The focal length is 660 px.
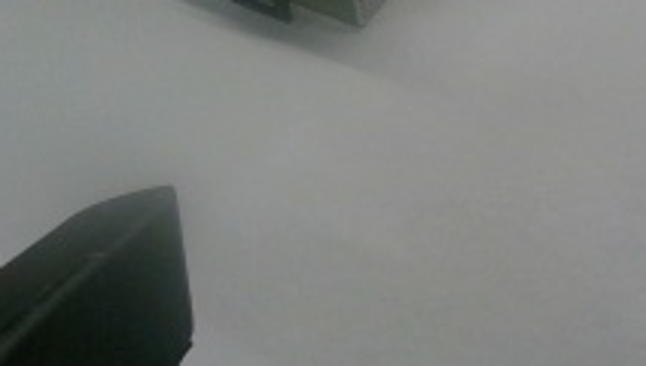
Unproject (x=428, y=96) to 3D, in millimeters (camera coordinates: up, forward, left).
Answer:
(29, 221, -36)

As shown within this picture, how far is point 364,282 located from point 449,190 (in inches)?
1.52

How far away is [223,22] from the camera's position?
257mm

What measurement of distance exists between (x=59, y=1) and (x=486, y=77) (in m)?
0.170

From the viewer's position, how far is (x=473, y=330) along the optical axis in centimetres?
17.6

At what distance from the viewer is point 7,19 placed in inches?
10.96

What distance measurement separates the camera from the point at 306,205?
0.207 metres

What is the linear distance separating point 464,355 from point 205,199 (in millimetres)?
94

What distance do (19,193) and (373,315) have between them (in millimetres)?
123

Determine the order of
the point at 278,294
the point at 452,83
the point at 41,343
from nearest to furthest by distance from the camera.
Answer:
1. the point at 41,343
2. the point at 278,294
3. the point at 452,83

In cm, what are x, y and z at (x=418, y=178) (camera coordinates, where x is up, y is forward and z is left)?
(0.1, 20.5, -3.0)

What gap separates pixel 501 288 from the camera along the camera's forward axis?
7.09 inches

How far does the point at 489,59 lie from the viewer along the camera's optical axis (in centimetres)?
22.5

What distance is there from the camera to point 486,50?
0.745 ft

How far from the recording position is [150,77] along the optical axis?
9.77 inches

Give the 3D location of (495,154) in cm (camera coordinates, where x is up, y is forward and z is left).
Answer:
(0.9, 20.4, -5.5)

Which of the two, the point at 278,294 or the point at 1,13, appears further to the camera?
the point at 1,13

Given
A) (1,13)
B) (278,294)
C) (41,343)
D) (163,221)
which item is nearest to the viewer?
(41,343)

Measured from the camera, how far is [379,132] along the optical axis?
0.217 m

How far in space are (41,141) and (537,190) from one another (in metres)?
0.165

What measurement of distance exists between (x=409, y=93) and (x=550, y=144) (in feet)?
0.166

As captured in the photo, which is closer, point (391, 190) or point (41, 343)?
point (41, 343)
